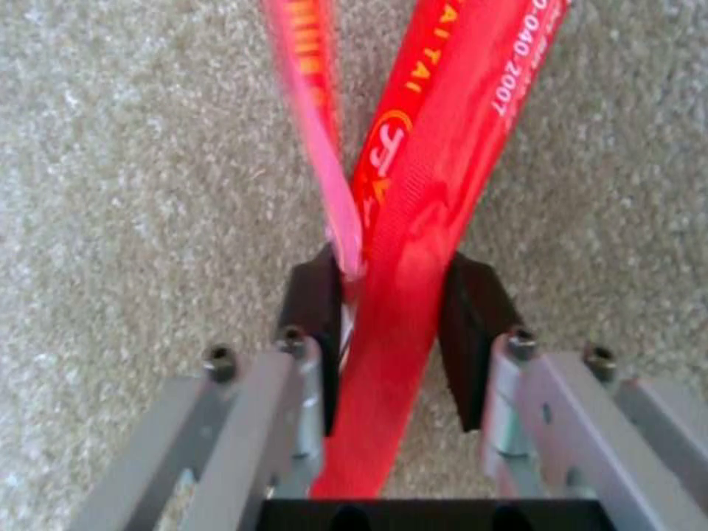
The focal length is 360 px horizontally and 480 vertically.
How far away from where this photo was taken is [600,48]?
12.8 centimetres

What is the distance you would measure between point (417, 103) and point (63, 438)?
7.72 inches

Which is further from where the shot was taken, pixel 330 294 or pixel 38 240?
pixel 38 240

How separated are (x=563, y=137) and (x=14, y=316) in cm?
25.7

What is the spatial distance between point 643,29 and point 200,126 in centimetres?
17.6

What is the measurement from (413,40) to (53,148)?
17.8cm

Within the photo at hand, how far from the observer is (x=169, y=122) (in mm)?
162

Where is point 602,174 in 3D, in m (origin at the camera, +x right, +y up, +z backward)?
(0.090, 0.025, -0.128)

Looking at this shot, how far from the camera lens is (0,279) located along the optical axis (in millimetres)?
179

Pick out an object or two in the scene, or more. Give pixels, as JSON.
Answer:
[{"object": "red wrapper strip", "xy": [413, 191]}]

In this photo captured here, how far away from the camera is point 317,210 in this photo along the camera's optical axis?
146 millimetres

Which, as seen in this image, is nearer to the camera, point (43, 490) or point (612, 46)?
point (612, 46)

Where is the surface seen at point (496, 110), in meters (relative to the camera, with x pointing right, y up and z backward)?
(0.046, 0.038, -0.115)

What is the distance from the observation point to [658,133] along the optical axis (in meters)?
0.124

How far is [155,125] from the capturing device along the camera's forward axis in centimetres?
16.3

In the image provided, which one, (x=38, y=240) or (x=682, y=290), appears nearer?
(x=682, y=290)

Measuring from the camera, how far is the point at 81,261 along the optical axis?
0.556ft

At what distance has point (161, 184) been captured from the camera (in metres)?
0.162
